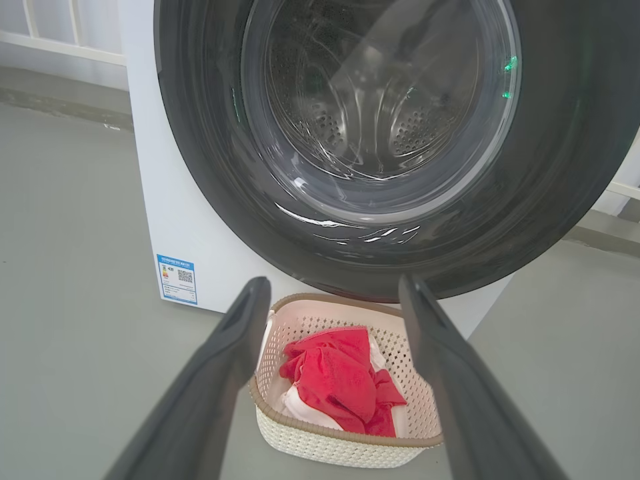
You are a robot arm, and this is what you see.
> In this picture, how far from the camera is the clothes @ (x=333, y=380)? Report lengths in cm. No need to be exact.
40 cm.
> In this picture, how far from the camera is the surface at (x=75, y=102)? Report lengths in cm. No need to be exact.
109 cm.
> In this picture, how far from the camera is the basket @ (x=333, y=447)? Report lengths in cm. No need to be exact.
41 cm.
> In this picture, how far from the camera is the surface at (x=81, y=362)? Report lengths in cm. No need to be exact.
53 cm.
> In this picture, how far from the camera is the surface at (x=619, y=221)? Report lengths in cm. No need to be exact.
131 cm.
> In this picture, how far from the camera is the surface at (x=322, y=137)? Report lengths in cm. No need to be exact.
46 cm.
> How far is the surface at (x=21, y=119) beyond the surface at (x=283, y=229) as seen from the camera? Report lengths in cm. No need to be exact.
66 cm.
